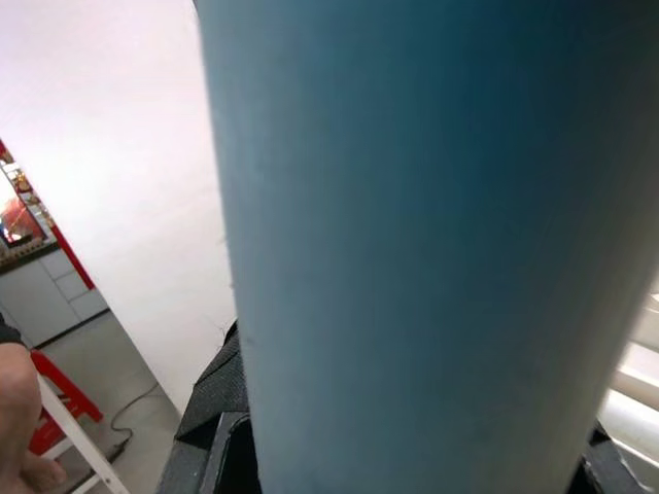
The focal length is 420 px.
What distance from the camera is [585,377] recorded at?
0.187 ft

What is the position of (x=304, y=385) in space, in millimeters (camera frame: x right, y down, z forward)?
(-4, 20, 59)

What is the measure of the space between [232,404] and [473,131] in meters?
0.054

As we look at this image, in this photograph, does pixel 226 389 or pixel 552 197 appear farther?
pixel 226 389

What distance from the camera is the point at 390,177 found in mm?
49

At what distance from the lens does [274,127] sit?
0.175ft

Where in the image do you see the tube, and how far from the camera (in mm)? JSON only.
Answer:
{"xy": [432, 247], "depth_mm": 49}

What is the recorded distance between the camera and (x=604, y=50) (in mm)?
45

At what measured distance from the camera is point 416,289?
5.0cm

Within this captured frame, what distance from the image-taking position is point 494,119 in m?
0.046

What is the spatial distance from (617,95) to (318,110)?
3.4cm

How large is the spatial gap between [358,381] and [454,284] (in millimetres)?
18

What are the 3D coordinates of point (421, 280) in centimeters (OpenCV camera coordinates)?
(1.1, 0.5, 5.0)

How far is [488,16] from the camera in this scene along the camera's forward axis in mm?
43

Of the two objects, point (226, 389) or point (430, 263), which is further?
point (226, 389)

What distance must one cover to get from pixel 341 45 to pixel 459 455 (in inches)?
2.29

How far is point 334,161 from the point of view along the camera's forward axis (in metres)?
0.052
